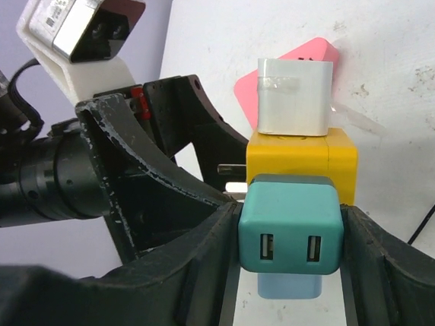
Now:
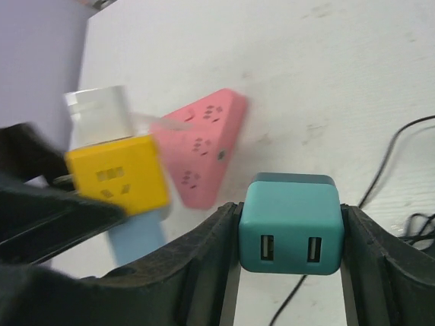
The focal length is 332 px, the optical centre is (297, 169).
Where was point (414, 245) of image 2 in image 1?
out of view
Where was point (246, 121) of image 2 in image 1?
[339, 74]
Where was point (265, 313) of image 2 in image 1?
hidden
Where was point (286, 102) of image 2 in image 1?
[388, 48]
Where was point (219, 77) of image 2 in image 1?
[308, 33]
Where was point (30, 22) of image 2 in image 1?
hidden
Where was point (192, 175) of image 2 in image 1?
hidden
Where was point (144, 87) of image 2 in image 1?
[227, 55]
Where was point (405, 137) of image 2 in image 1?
out of view
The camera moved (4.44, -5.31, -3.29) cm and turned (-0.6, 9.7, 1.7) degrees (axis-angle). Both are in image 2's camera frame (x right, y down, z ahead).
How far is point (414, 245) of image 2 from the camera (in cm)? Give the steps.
Match in image 1: out of view, so can't triangulate
Estimated depth ≈ 27.2 cm
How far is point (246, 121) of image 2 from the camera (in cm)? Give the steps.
Match in image 1: (339, 74)
Lens distortion: small
With the camera's turn undone = (339, 74) rotated by (0.6, -9.7, -1.7) degrees = (280, 70)
Disparity in y = 70 − 121 = -51 px
Pixels from centre = 70 − 169 = -99 px
Depth = (focal length × move down − pixels from centre × move ahead) / disparity = (332 × (-5.31) − (-99) × (-3.29)) / (-51) = (-1762.92 − 325.71) / (-51) = -2088.63 / (-51) = 41.0 cm
